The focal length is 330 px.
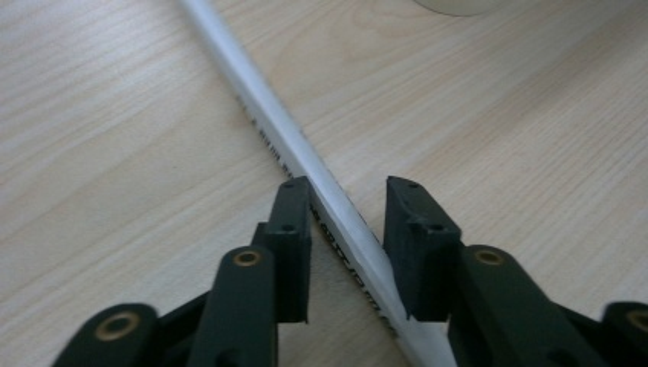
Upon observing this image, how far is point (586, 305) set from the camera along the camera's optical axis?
0.351ft

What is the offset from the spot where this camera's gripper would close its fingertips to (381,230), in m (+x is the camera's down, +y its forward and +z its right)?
(0.008, 0.001, 0.010)

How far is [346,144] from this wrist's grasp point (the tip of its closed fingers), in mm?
27

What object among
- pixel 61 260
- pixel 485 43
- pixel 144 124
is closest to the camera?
pixel 61 260

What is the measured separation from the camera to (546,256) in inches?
4.46

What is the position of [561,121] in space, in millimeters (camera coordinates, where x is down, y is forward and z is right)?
(-26, 136, 98)

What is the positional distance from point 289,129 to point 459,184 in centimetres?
6.7

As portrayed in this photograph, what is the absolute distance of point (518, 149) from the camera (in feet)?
0.427

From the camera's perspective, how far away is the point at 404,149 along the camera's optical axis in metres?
0.129

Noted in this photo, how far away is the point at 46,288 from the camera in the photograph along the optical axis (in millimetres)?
105

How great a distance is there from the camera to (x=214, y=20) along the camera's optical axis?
0.495ft

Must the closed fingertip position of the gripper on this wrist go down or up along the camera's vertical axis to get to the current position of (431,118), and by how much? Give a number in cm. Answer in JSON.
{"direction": "up", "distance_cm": 3.4}

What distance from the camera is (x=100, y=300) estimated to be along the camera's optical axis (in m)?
0.104

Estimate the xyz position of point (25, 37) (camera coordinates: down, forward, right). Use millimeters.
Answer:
(-65, 146, -132)

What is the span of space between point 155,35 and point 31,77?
52 mm

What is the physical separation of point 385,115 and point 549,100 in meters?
0.071

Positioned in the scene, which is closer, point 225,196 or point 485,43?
point 225,196

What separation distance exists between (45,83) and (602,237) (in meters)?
0.224

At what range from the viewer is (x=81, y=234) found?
11.2 centimetres

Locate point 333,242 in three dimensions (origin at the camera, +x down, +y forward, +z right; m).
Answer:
(0.020, 0.112, 0.003)

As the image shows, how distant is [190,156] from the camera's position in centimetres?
12.5

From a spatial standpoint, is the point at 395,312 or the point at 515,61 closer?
the point at 395,312

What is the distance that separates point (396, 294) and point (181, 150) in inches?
3.66

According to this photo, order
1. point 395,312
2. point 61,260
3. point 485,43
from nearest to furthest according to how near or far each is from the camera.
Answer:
point 395,312 → point 61,260 → point 485,43

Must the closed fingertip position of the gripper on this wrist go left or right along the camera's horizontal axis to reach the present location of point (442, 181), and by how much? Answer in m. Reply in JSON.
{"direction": "right", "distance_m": 0.035}

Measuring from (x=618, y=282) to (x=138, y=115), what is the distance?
0.184 metres

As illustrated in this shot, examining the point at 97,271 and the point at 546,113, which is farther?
the point at 546,113
